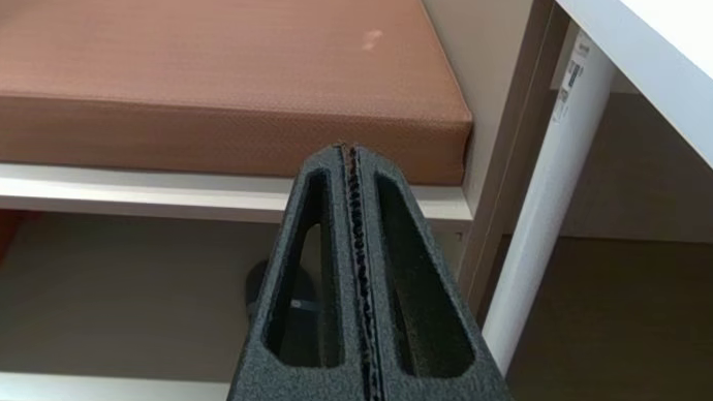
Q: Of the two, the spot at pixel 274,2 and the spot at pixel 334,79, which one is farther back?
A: the spot at pixel 274,2
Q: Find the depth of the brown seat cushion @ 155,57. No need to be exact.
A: 74cm
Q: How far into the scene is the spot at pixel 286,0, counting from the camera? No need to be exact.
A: 92cm
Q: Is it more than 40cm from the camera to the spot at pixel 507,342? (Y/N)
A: Y
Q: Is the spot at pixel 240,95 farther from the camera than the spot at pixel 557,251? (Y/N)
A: N
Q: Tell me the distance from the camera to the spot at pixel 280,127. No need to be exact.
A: 69cm
